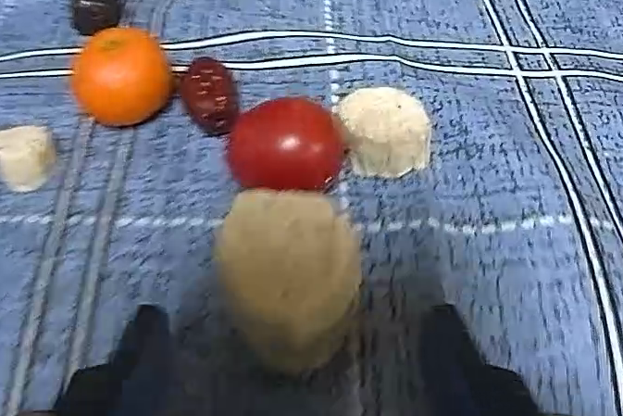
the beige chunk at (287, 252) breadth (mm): 28
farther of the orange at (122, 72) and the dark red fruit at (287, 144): orange
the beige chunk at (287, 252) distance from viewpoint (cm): 11.2
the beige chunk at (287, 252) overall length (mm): 40
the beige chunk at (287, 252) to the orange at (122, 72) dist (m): 0.089
